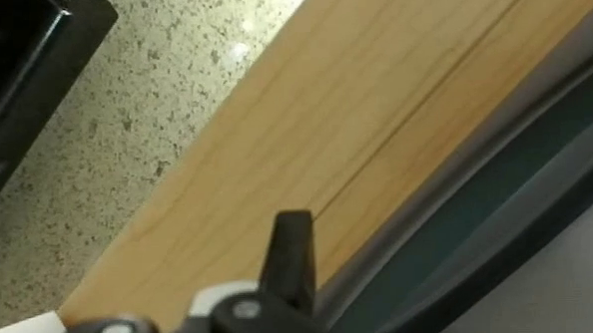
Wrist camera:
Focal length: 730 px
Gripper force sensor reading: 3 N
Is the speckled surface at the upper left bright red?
No, it is greyish-beige.
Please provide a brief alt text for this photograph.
Wrist-camera view of wood and speckled surfaces
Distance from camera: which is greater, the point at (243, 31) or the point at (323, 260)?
The point at (243, 31)
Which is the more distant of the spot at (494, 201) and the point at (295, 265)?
The spot at (494, 201)
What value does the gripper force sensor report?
The gripper force sensor reports 3 N.
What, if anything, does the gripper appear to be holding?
The gripper does not appear to be holding anything.
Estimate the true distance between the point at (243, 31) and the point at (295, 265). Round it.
48 centimetres
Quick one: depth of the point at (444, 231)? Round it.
22 centimetres
